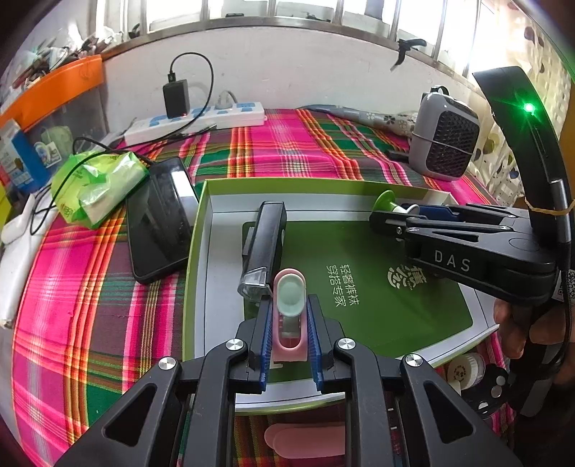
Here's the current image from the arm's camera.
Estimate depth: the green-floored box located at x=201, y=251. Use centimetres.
12.7 centimeters
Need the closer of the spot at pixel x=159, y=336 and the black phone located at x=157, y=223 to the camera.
The spot at pixel x=159, y=336
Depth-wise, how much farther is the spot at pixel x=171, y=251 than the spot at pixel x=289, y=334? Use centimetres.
5.2 centimeters
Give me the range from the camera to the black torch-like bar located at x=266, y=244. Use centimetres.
12.6 centimeters
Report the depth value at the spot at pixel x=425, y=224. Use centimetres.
10.9 centimeters
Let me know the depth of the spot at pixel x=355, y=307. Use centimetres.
13.6 centimeters
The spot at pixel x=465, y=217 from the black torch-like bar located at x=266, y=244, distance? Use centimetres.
15.5 centimeters
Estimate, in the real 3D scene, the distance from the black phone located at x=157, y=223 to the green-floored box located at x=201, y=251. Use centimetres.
7.4 centimeters
